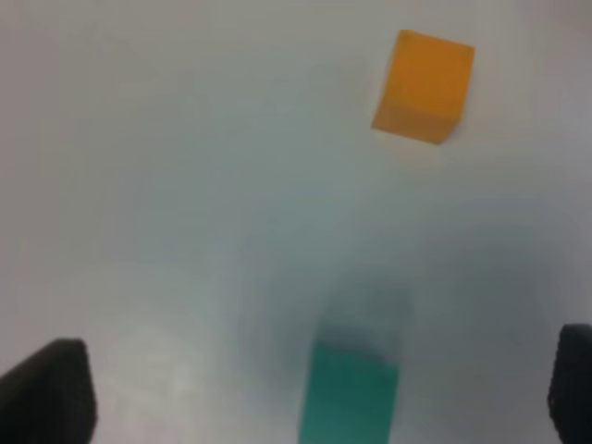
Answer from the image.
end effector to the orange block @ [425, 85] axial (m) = 0.188
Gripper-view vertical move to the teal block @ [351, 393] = down
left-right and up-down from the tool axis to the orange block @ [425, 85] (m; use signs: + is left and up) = -0.068, 0.028
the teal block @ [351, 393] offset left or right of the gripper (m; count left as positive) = -0.026
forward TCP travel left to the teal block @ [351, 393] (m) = 0.109
